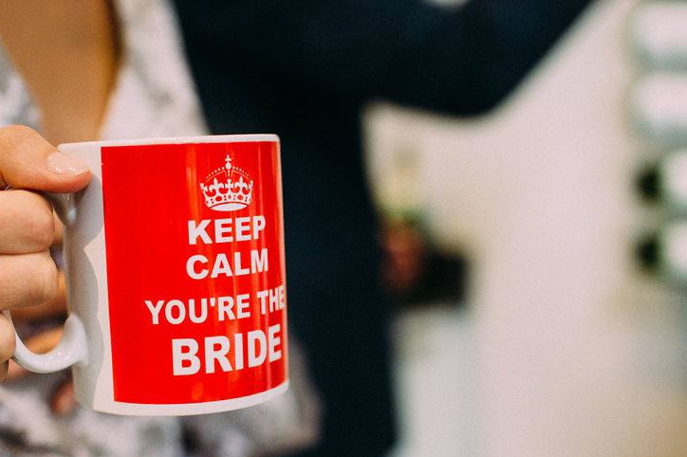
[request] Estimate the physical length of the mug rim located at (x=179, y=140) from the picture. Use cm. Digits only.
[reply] 7.7
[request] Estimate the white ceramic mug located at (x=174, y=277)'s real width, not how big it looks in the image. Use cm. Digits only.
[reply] 7.9
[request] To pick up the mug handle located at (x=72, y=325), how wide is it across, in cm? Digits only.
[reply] 2.9
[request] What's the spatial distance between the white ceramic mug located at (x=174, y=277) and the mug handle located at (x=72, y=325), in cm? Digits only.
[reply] 4.7
